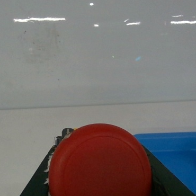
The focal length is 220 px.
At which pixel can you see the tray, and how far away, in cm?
(184, 157), 42.7 cm

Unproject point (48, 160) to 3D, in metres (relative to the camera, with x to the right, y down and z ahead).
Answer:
(-0.019, 0.024, 0.079)

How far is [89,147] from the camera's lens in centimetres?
7.0

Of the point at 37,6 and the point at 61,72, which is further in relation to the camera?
the point at 61,72

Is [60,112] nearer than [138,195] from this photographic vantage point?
No

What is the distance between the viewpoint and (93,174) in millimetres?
68

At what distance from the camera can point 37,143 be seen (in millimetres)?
445

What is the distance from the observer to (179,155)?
0.429 meters

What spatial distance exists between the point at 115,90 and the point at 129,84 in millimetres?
38

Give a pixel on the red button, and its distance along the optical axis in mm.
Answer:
(99,175), 69 mm

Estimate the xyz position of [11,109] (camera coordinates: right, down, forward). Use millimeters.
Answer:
(-222, 30, 528)

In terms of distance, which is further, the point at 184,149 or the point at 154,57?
the point at 154,57

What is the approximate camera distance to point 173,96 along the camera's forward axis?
597mm

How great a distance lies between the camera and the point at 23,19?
471 mm

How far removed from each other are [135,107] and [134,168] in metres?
0.492

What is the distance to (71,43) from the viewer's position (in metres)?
0.505

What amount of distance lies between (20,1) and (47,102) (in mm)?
245

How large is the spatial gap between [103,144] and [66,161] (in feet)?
0.044

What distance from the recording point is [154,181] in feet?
0.259
